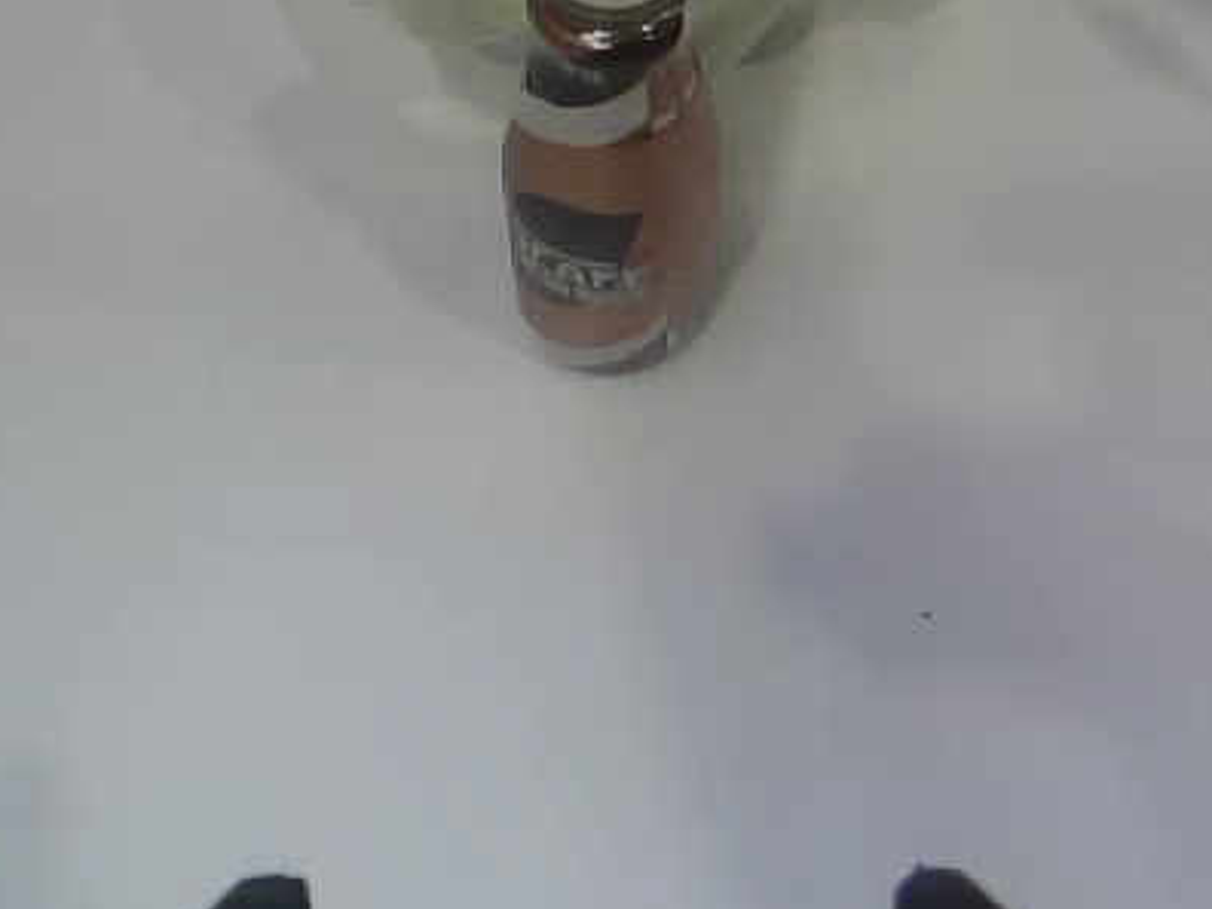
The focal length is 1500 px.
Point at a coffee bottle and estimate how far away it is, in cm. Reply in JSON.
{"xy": [613, 130], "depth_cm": 34.4}
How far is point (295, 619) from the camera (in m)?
0.427
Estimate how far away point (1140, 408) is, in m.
0.441
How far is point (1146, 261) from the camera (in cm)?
45.6
